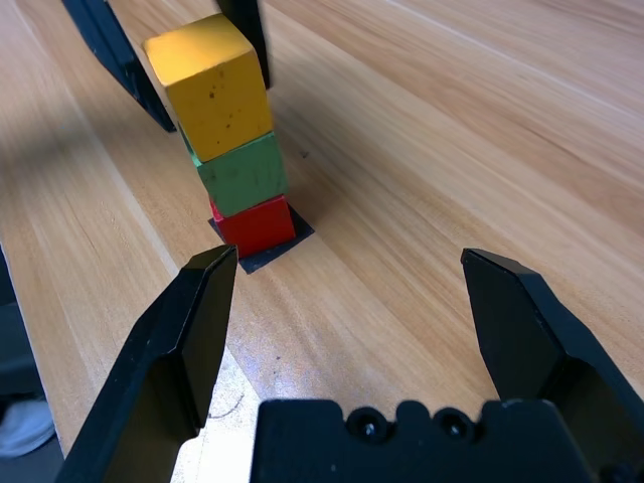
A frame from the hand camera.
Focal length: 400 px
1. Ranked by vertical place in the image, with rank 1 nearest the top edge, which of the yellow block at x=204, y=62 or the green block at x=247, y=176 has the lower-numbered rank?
The yellow block.
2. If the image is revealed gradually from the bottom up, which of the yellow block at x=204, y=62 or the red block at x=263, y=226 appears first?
The red block.
